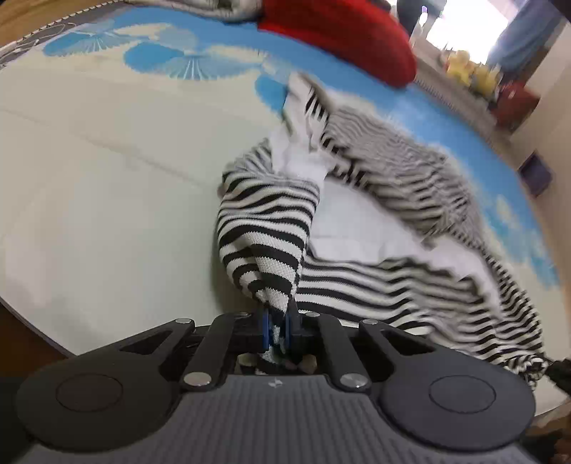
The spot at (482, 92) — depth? 103.2 cm.
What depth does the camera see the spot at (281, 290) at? 14.5 cm.
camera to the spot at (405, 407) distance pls 4.6 cm.
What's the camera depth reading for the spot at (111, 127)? 26.2 cm.
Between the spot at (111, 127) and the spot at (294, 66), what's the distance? 46.4 cm.
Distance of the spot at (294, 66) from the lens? 54.4 cm.
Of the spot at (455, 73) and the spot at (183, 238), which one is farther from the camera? The spot at (455, 73).
